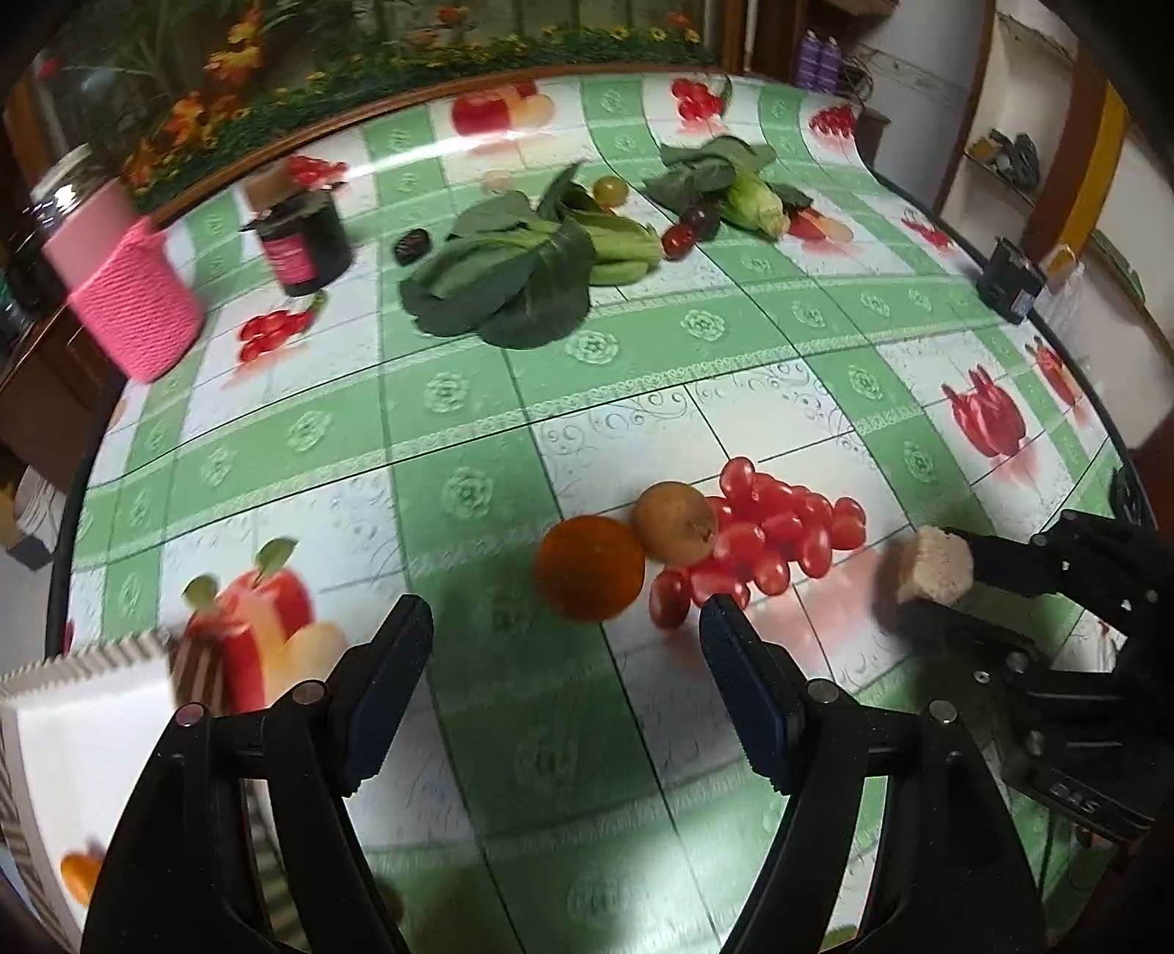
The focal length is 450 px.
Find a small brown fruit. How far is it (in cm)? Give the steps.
Pixel: (674, 525)
Edges: (653, 486), (696, 562)
Size in pixels = √((696 - 653)² + (562 - 486)²) = 87 px
Actual size ≈ 2.7 cm
Distance = focal length · actual size / size in pixels = 450 · 2.7 / 87 = 14.0 cm
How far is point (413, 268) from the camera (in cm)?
24.6
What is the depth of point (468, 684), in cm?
13.1
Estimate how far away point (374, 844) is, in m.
0.101
